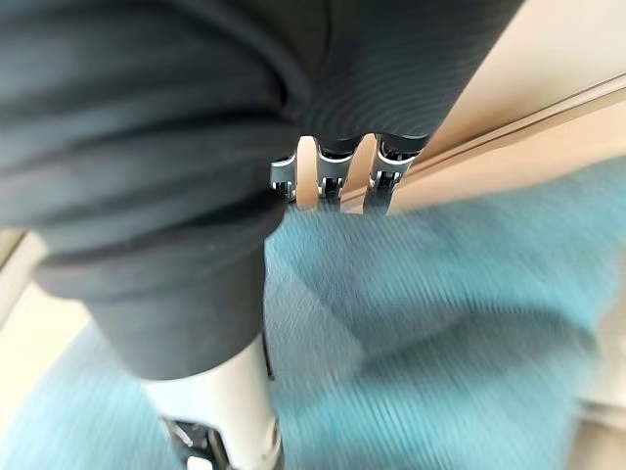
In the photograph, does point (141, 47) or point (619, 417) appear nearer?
point (141, 47)

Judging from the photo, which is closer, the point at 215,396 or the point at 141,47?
the point at 141,47

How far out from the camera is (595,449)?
102 mm

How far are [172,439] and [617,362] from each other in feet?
0.504

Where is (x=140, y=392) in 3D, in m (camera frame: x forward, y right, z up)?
(0.106, -0.060, -0.052)

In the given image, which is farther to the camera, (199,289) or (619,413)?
(619,413)

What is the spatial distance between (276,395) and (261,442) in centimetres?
2.3

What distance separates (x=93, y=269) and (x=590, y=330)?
0.163 m

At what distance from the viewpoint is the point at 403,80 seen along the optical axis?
6.7cm

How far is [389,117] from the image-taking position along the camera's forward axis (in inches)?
3.09

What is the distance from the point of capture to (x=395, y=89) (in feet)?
0.227

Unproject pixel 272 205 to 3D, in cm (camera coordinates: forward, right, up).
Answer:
(6.6, -0.7, 0.9)

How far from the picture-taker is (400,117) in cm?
7.9

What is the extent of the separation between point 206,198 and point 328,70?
0.037 meters

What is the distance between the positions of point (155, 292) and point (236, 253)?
1.7cm

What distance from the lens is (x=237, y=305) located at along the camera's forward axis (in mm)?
66

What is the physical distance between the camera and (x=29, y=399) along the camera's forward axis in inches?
4.57

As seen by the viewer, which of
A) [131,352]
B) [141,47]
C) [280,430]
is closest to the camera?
[141,47]

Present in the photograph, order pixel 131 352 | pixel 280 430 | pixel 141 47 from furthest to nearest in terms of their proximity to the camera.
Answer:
pixel 280 430 > pixel 131 352 > pixel 141 47

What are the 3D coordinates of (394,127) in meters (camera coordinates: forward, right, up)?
(0.083, 0.025, 0.034)

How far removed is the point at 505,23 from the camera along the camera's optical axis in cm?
6.7

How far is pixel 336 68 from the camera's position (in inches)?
2.49

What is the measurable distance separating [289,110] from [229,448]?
82 mm
